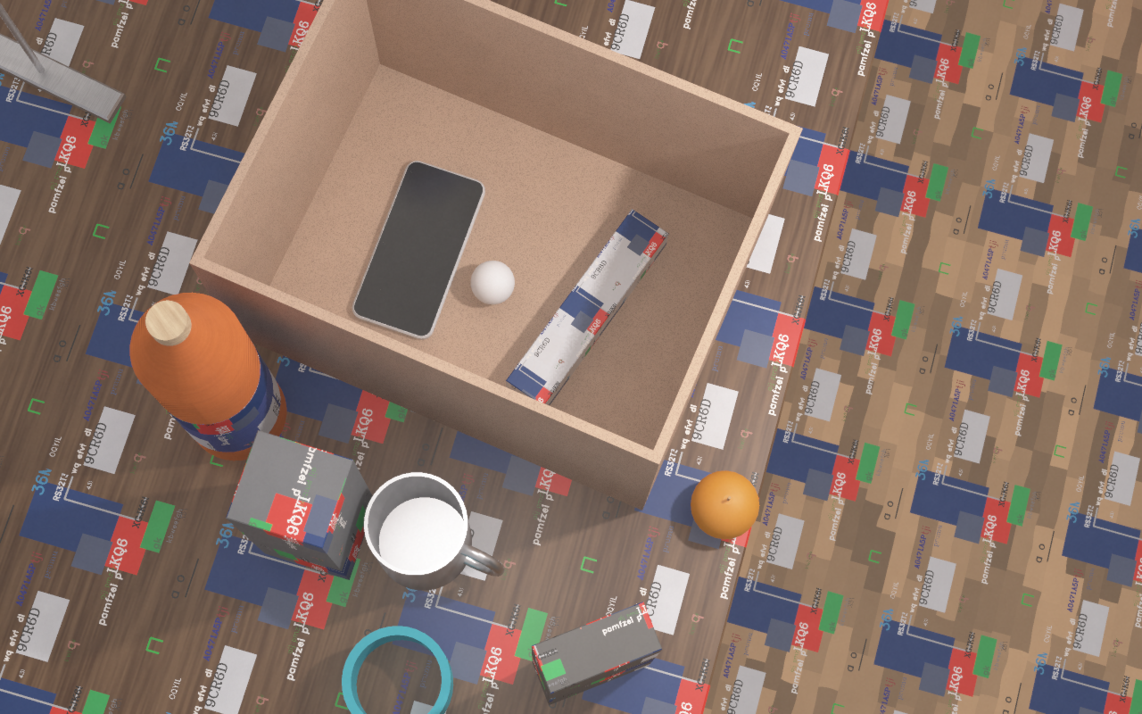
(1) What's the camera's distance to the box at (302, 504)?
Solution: 1.35m
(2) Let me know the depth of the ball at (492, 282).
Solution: 1.56m
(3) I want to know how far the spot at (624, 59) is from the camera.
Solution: 1.42m
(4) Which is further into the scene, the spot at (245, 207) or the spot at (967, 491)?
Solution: the spot at (967, 491)
